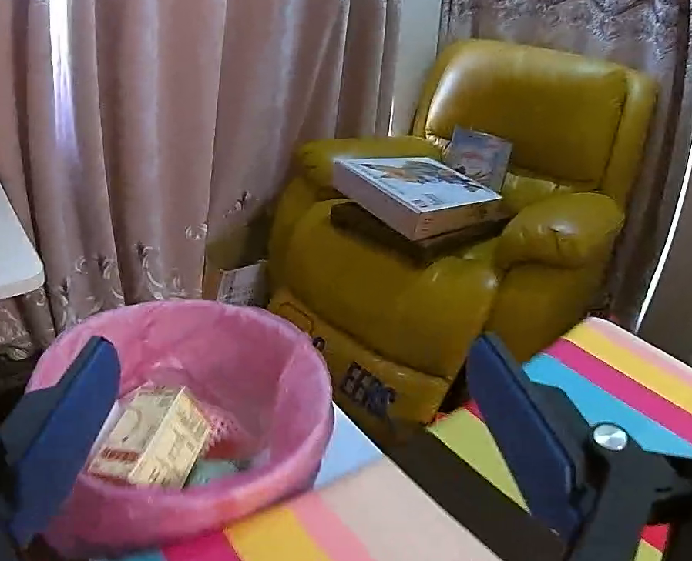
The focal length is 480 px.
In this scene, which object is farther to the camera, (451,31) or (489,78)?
(451,31)

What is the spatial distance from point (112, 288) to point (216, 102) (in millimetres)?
544

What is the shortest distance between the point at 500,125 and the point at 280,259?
32.96 inches

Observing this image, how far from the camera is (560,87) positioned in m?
1.305

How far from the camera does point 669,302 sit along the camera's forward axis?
1355 mm

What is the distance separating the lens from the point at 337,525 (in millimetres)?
286

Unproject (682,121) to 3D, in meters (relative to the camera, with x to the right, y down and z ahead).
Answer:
(1.158, -0.478, 1.245)

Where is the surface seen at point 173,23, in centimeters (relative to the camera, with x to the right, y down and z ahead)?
(-40.7, -61.1, 96.5)

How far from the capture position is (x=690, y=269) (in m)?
1.262

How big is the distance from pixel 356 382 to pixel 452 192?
20.98 inches

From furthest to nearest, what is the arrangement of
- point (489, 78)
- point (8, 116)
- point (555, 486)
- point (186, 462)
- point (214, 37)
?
point (489, 78) > point (214, 37) > point (8, 116) > point (186, 462) > point (555, 486)

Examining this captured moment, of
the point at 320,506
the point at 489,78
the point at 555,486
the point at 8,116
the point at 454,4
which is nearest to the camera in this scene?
the point at 555,486

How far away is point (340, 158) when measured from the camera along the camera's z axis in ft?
4.046

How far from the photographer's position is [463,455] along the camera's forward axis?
347 millimetres

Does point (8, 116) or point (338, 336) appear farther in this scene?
point (338, 336)

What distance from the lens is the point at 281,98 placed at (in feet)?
4.408

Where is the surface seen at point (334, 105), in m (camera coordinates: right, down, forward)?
(-0.033, -0.575, 1.498)

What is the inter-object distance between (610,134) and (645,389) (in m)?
1.122

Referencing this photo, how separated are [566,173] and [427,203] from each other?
59.0 centimetres

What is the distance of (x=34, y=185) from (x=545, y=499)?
41.78 inches

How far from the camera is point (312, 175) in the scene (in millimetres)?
1312

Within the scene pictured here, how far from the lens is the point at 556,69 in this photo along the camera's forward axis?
132.8 cm
